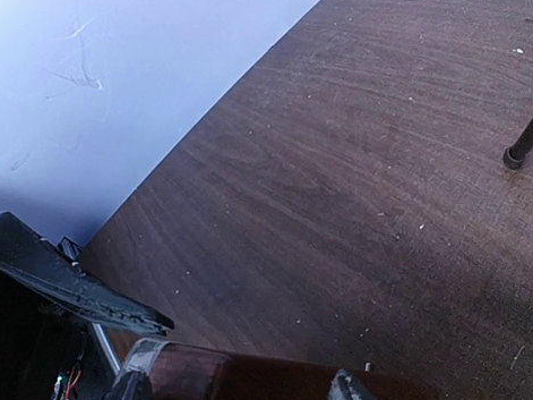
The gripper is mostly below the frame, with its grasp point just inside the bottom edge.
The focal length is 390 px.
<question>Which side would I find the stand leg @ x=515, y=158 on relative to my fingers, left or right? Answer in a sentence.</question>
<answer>To line up with the stand leg @ x=515, y=158, the gripper must shift right.</answer>
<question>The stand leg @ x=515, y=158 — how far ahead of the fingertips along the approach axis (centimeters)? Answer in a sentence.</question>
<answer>Counting only the direction the gripper points, the stand leg @ x=515, y=158 is ahead of the jaw tips by 16.9 centimeters.</answer>
